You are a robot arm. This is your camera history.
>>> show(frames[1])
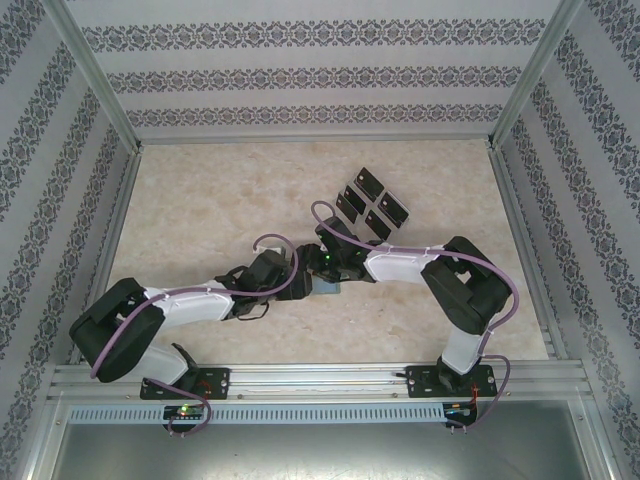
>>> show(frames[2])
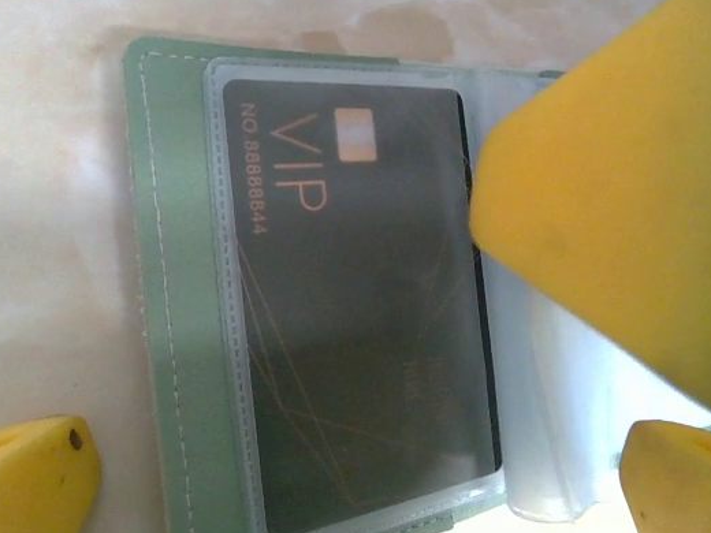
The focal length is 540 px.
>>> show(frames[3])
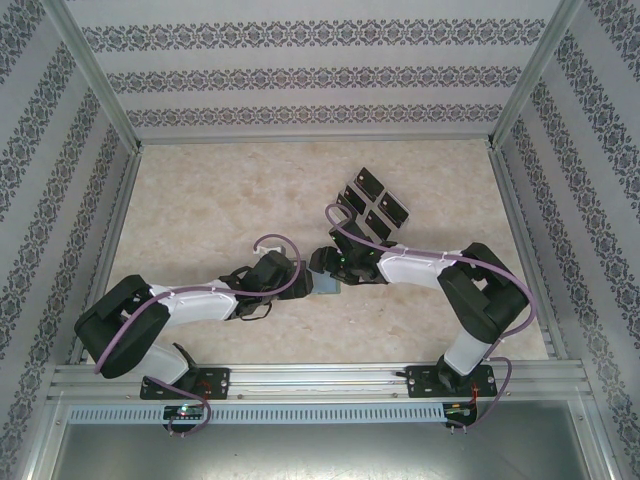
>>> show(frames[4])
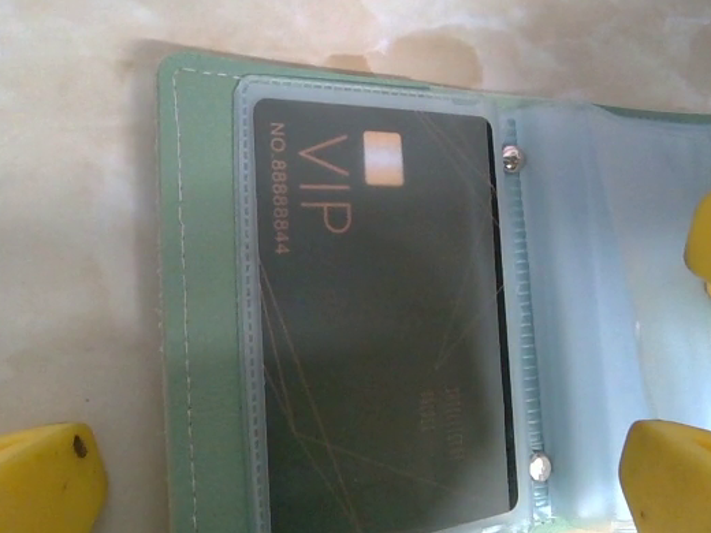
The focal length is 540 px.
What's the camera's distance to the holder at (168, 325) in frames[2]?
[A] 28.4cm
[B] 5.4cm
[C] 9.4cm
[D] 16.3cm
C
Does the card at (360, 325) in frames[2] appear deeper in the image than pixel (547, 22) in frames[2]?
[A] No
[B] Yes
A
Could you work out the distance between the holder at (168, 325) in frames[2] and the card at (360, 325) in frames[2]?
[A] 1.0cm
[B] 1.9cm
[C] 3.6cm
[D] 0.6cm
C
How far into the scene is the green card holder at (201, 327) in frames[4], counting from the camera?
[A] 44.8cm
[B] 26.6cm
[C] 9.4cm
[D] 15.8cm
C
